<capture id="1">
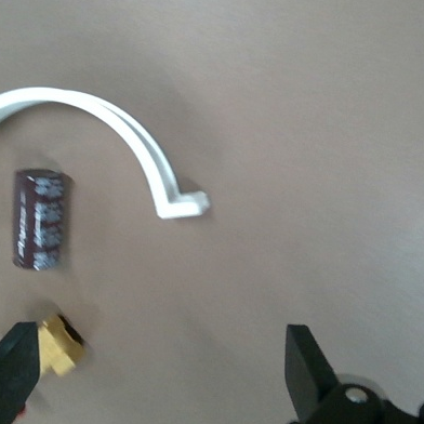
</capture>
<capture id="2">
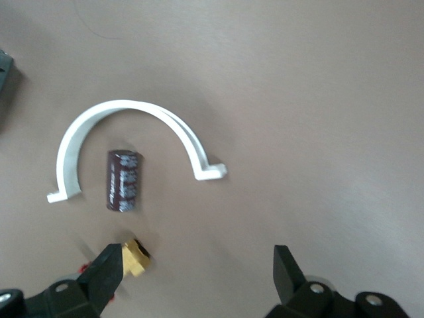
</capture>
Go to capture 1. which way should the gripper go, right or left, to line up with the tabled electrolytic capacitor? Left
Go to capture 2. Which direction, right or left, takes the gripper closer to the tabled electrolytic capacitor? Left
